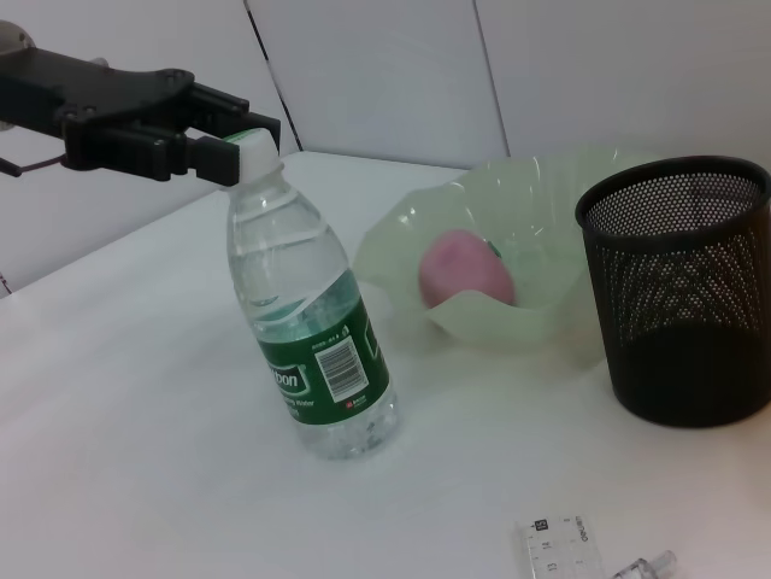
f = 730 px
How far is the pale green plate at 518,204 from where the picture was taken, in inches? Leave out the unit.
21.8
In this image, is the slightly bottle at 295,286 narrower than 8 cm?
yes
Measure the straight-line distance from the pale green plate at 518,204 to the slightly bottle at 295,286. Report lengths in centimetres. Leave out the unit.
25.5
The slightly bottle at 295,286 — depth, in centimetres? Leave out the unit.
35.0
